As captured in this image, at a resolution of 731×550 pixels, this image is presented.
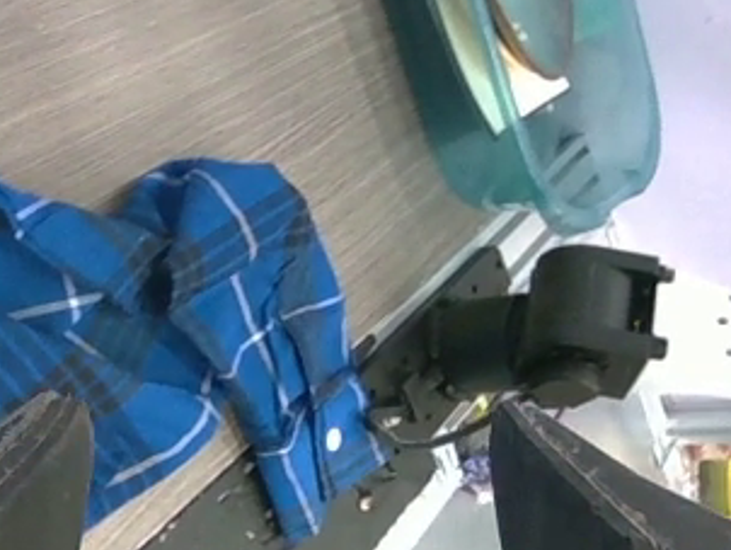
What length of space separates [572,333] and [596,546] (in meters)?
0.446

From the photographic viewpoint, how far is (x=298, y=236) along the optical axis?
49.4 cm

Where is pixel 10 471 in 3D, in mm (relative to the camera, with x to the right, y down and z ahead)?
(-40, 22, 104)

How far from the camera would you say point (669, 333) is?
53.3 centimetres

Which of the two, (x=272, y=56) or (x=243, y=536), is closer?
(x=243, y=536)

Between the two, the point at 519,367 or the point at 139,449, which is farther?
the point at 519,367

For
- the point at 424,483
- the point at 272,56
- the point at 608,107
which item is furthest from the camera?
the point at 608,107

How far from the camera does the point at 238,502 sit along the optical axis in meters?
0.486

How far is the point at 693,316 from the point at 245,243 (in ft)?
0.839

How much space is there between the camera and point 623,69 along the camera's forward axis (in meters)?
0.794

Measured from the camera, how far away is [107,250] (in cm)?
39.9

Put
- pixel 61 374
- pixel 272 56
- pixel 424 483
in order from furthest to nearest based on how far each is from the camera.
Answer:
pixel 424 483
pixel 272 56
pixel 61 374

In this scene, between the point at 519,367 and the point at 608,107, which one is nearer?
the point at 519,367

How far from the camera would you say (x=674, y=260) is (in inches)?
34.61

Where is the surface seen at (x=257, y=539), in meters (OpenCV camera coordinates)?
(-0.057, 0.138, 0.493)

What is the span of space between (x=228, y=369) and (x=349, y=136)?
7.98 inches

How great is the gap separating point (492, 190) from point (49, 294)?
1.176ft

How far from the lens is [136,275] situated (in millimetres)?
409

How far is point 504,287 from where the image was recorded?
70.6 centimetres

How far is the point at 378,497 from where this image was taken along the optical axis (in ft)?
1.873

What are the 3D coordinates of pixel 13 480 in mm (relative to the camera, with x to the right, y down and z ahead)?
(-39, 23, 104)

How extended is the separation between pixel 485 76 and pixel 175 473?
0.327m

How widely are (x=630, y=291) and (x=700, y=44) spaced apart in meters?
0.326
